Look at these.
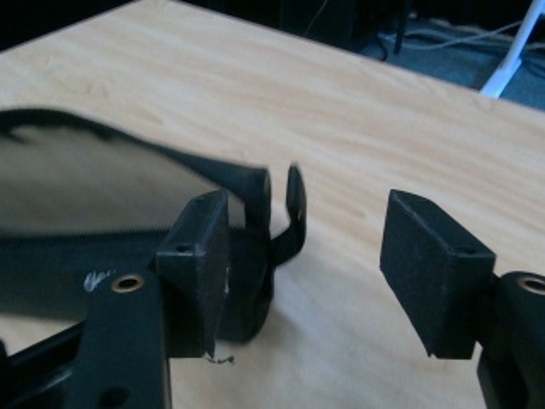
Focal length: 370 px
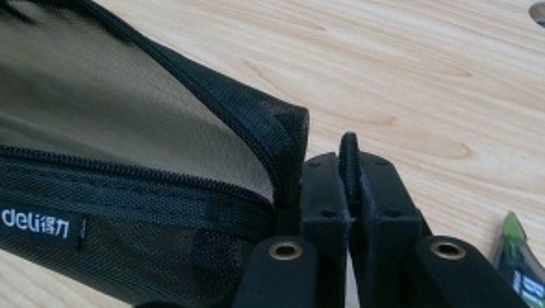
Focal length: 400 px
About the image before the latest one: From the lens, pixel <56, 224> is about 0.231 m away.
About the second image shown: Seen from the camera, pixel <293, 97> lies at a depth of 0.229 m.
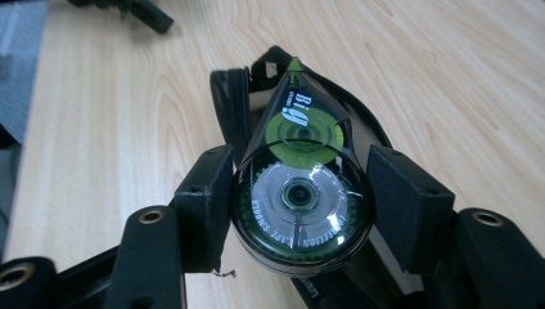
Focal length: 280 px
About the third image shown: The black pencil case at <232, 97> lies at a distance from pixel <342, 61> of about 0.167 m.
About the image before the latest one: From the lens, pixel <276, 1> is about 0.303 m away.
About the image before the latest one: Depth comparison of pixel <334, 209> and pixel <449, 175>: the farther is pixel <449, 175>.
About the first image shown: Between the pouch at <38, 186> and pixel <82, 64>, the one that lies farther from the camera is pixel <82, 64>.
